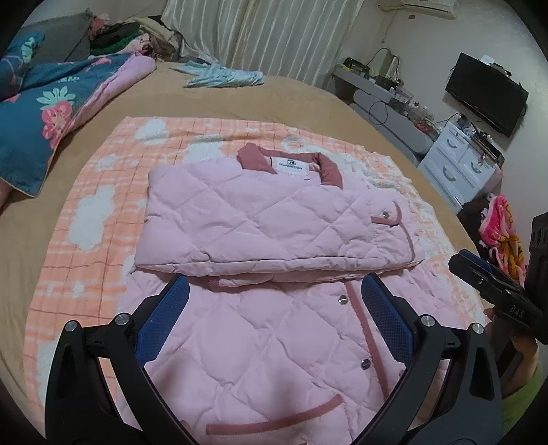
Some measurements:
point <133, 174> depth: 341 mm
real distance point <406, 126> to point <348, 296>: 1769 mm
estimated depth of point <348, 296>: 268 mm
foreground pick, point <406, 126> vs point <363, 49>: Point <406, 126>
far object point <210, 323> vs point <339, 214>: Point <339, 214>
